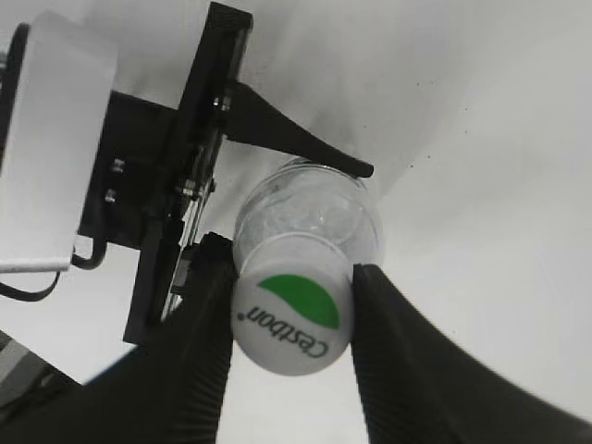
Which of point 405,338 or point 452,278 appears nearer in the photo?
point 405,338

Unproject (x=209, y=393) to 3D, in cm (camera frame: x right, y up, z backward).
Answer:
(-1.8, -3.9, -9.3)

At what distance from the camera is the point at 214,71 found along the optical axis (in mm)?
197

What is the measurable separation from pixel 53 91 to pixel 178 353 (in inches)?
3.23

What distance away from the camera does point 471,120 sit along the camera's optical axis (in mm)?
265

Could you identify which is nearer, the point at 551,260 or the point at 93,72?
the point at 93,72

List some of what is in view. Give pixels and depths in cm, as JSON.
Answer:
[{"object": "cap", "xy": [292, 315], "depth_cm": 10.9}]

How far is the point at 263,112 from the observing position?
7.54 inches

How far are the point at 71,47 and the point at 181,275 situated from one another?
0.118 m

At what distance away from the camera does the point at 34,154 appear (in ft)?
0.399

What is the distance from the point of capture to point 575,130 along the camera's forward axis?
0.258 meters

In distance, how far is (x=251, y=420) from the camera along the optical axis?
320 mm

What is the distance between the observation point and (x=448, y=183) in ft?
0.896

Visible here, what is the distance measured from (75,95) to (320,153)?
0.104m

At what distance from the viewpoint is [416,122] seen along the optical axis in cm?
26.9

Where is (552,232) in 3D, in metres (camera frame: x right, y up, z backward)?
(0.150, -0.017, -0.271)

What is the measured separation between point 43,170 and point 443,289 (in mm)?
236

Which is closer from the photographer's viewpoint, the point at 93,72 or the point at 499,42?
the point at 93,72
